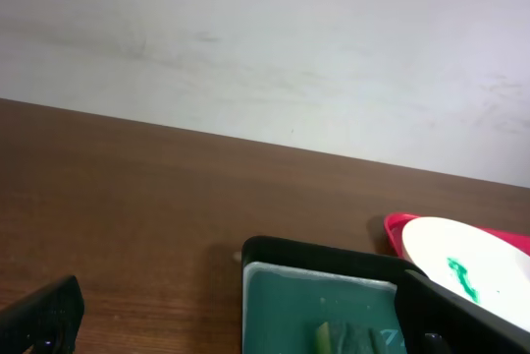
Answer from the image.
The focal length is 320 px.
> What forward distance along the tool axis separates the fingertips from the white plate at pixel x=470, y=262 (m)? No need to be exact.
0.25 m
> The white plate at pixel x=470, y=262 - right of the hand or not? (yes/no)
yes
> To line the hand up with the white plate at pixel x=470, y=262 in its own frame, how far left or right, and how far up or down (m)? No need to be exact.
0.30 m right; 0.21 m down
